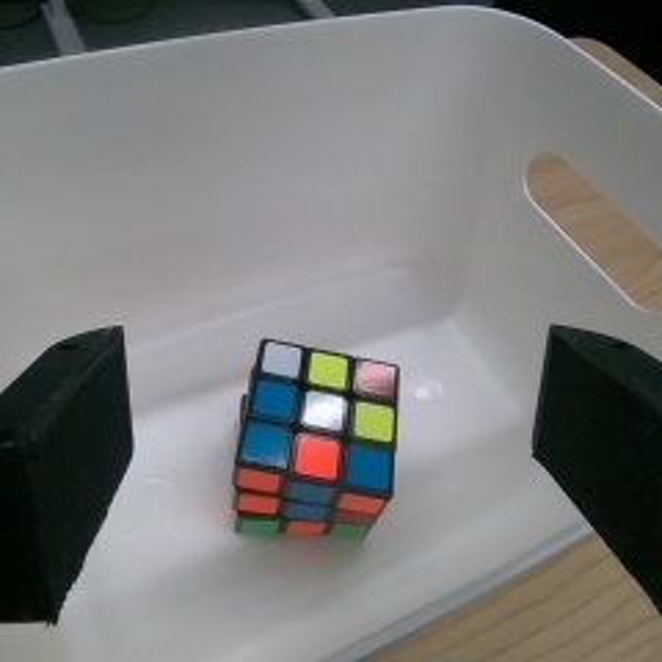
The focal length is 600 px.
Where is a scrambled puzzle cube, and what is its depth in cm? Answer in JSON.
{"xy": [318, 417], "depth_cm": 21.8}
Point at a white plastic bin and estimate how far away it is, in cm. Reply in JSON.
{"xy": [224, 188], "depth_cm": 25.0}
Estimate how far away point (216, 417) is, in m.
0.277
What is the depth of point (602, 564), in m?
0.264
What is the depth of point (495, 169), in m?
0.277
